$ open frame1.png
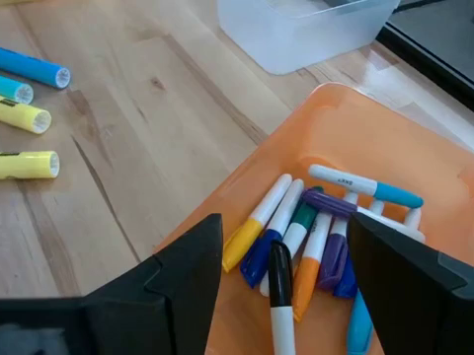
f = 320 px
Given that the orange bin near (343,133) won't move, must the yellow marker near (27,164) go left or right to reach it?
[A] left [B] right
[B] right
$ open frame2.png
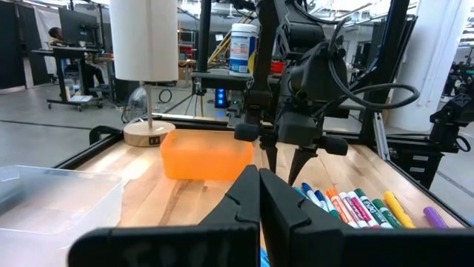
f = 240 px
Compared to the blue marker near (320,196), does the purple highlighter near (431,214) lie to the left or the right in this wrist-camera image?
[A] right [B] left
[A] right
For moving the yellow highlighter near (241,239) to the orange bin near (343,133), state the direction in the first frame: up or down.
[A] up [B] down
[A] up
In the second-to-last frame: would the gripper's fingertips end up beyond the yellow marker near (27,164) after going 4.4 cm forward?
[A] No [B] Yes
[A] No
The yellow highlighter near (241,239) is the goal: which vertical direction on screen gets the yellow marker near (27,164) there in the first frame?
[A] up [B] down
[B] down
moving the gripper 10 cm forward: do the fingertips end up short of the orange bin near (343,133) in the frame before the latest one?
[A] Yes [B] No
[A] Yes
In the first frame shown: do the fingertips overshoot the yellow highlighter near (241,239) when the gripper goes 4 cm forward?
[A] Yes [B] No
[B] No
